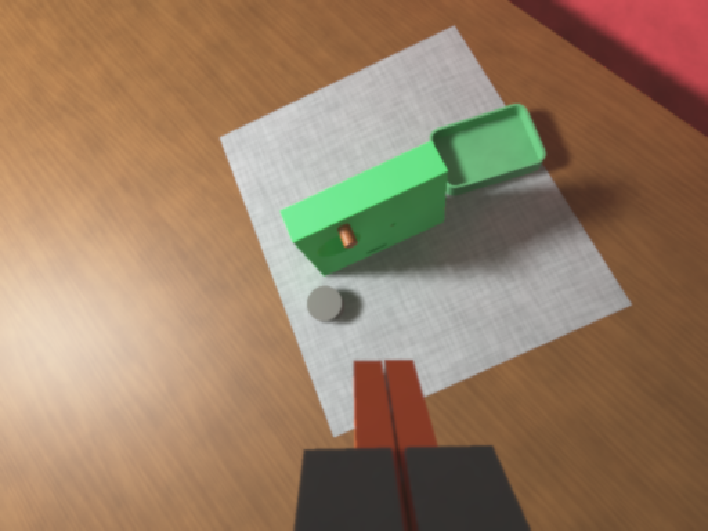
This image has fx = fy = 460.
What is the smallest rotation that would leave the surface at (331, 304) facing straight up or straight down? 1°
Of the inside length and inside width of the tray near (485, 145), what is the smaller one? 0.08 m
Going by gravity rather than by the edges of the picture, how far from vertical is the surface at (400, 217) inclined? 0°
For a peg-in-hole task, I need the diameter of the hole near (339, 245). 0.05 m
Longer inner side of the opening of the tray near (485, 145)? 0.12 m
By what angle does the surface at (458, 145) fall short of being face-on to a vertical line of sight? 0°
